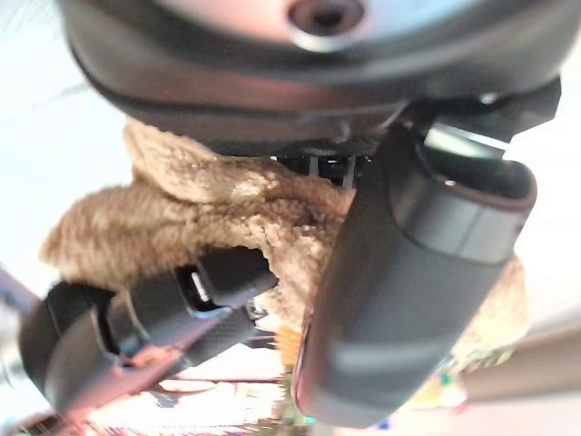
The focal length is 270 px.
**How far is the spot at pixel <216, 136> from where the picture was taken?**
6.3 centimetres

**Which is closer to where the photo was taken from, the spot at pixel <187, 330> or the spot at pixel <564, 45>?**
the spot at pixel <564, 45>

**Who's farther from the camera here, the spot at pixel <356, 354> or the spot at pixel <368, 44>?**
the spot at pixel <356, 354>

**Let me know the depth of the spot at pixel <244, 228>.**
9.0 centimetres

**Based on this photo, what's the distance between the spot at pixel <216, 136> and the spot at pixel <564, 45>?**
6.7 centimetres

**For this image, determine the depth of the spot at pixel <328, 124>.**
5.7 centimetres

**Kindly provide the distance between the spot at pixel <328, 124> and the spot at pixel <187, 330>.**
8.2 centimetres

